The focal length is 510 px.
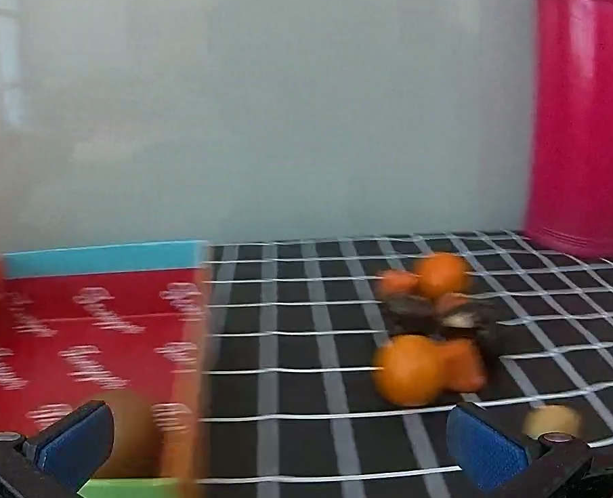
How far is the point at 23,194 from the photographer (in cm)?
53.6

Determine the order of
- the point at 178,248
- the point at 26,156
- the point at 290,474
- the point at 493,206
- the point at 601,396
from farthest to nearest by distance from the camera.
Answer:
the point at 493,206 → the point at 26,156 → the point at 178,248 → the point at 601,396 → the point at 290,474

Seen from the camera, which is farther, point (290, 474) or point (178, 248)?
point (178, 248)

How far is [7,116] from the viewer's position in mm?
505

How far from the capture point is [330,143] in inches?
21.75

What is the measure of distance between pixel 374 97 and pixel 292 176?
0.416 feet

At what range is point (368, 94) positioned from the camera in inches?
21.22

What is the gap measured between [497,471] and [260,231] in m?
0.49

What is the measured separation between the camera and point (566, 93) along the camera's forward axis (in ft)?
1.52

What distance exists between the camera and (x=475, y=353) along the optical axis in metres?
0.29

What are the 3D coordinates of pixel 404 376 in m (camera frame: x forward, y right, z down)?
(0.261, 0.053, 0.068)

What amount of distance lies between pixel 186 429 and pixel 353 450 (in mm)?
104

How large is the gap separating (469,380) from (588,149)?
1.071 ft

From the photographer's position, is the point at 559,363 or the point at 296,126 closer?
the point at 559,363

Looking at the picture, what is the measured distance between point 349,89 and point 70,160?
32.4 centimetres

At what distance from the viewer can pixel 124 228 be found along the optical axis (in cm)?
56.1

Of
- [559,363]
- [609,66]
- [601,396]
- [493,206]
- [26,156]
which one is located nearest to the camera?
[601,396]

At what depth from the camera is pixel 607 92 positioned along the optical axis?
440 mm

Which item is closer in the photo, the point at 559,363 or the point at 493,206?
the point at 559,363

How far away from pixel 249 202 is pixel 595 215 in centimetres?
38.3

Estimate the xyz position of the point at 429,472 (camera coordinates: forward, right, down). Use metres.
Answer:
(0.223, 0.061, 0.107)

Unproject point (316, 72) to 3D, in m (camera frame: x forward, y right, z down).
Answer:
(0.527, 0.012, -0.192)

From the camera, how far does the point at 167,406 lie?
26.9 cm
